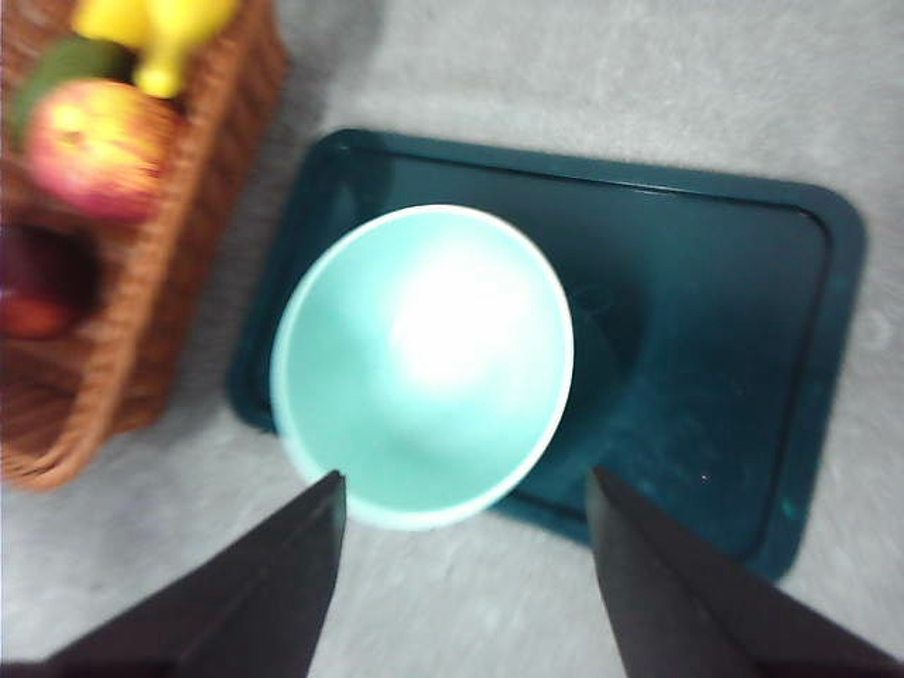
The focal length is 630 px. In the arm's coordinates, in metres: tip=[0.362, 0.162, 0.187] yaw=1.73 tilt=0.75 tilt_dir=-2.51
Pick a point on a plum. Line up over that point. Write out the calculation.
Plum: pixel (31, 283)
Going straight down, the gripper lands at: (608, 510)
Offset right in the image: about -0.269 m
Offset up in the image: about 0.108 m
Image right, in the arm's axes = (cos(yaw), sin(yaw)) = (cos(1.73), sin(1.73)) = (-0.159, 0.987)
Image up, in the arm's axes = (-sin(yaw), cos(yaw)) = (-0.987, -0.159)
Move = offset right * image right + offset up * image up = -0.269 * (-0.159, 0.987) + 0.108 * (-0.987, -0.159) = (-0.064, -0.283) m
Goal = tip + move = (0.362, 0.162) + (-0.064, -0.283) = (0.298, -0.121) m
Length of the move = sqrt((-0.064)^2 + (-0.283)^2) = 0.290 m
Lined up before the move (within 0.02 m)? 0.290 >= 0.02, so no
